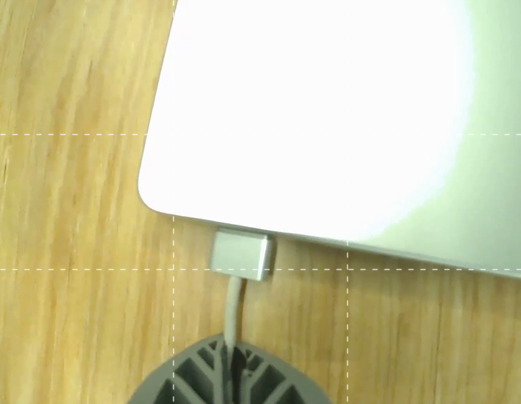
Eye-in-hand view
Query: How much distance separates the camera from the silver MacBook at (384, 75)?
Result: 10.5 cm
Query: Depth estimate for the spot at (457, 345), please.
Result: 11.2 cm
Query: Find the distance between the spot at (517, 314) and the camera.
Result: 11.2 cm
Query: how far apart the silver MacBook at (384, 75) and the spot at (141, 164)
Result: 6.9 cm
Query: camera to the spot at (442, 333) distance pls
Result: 11.3 cm
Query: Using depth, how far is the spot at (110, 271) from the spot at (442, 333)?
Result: 10.8 cm
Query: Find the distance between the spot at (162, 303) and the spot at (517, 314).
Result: 11.2 cm
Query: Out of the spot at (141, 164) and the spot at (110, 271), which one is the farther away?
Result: The spot at (110, 271)
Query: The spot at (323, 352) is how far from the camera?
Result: 11.5 cm
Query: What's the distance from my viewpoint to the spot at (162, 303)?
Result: 12.1 cm
